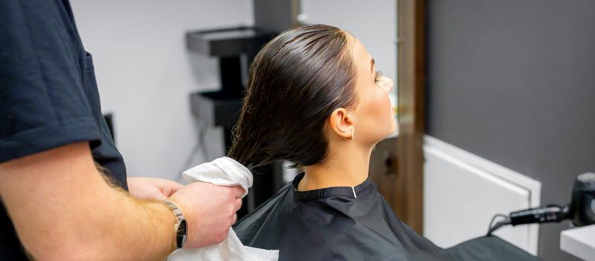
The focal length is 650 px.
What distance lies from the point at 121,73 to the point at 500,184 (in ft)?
7.64

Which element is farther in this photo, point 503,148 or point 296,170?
point 296,170

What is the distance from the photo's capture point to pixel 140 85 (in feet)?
12.6

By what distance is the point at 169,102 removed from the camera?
396 centimetres

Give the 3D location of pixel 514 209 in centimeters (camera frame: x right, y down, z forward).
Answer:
(76, 28, 229)

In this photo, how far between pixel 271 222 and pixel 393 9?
4.48ft

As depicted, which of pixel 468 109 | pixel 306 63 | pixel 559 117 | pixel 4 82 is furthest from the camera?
pixel 468 109

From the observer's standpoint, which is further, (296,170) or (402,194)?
(296,170)

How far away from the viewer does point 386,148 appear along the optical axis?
9.19 ft

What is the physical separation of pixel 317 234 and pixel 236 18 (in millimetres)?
2780

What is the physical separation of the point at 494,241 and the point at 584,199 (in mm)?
249

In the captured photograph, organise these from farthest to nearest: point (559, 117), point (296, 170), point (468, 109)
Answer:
point (296, 170) → point (468, 109) → point (559, 117)

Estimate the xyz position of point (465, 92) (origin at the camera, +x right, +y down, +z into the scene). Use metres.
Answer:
(0.64, -0.14, 2.45)

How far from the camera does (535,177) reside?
2203 mm

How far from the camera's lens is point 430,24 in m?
2.58

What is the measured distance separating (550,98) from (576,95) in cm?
11

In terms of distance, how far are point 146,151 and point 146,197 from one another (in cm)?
276

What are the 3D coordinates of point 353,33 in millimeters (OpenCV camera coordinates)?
(243, -420, 2809)

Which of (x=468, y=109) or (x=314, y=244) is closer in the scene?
(x=314, y=244)

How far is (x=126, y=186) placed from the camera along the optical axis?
117 cm

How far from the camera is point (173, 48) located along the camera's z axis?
388 cm

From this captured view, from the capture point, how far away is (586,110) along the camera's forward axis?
1.96 m

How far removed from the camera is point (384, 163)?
2834 mm
